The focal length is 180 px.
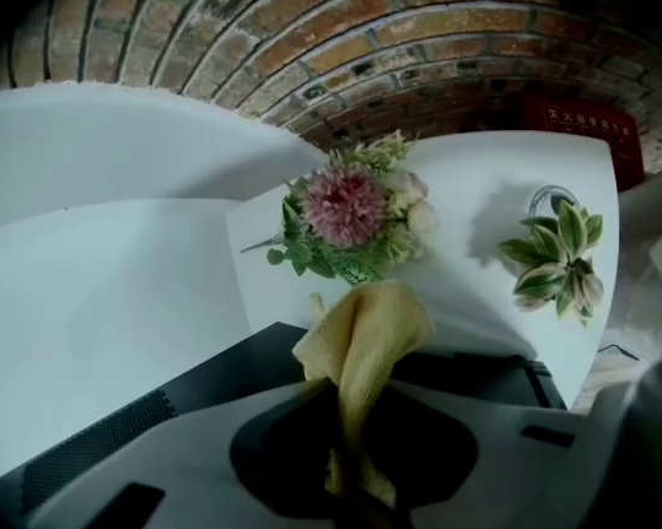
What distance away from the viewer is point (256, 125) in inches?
14.80

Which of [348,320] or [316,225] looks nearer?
[348,320]

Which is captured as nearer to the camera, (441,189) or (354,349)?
(354,349)

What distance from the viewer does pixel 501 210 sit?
139 mm

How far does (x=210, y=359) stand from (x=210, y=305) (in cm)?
16.2

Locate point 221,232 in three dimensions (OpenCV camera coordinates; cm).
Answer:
(-22.0, -6.7, 35.1)

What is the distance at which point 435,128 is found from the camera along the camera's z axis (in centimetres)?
43.7

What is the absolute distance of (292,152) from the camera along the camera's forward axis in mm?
479

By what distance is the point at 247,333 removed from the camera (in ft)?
1.255

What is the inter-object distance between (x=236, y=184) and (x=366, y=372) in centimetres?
42.5

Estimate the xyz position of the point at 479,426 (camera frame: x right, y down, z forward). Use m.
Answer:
(0.043, 0.047, 0.032)

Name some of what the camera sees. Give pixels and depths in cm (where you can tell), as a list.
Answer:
- small leafy plant (563,258)
- yellow cloth (365,335): 8.7 cm

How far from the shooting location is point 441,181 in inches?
6.56

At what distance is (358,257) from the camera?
174 millimetres

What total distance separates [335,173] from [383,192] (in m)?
0.046

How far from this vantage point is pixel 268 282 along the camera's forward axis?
12.72 inches

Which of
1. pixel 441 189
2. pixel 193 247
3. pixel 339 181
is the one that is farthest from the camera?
pixel 193 247

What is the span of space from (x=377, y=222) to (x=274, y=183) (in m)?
0.389
